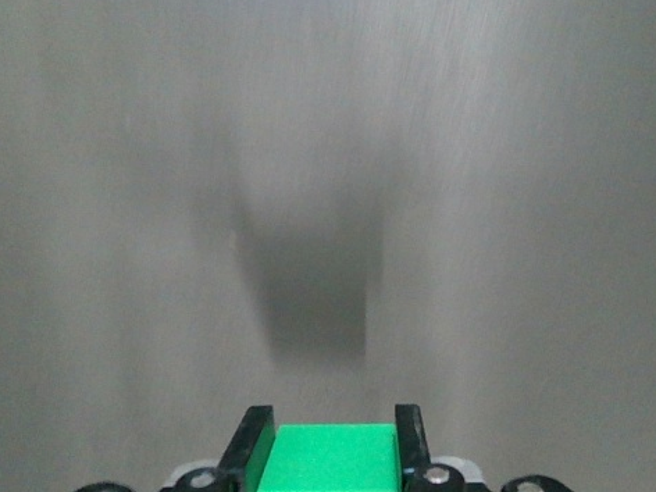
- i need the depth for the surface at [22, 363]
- The camera is 21.5 centimetres from the surface at [22, 363].
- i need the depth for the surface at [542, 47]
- The camera is 18.1 centimetres from the surface at [542, 47].
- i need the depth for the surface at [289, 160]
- The camera is 19.3 centimetres from the surface at [289, 160].
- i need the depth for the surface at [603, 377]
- The camera is 20.5 centimetres from the surface at [603, 377].
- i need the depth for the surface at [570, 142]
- The camera is 18.7 centimetres from the surface at [570, 142].
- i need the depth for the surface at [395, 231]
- The camera is 19.7 centimetres from the surface at [395, 231].
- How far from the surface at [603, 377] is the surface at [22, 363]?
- roughly 22.7 centimetres
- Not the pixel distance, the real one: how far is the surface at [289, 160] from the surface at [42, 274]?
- About 10.2 centimetres apart.
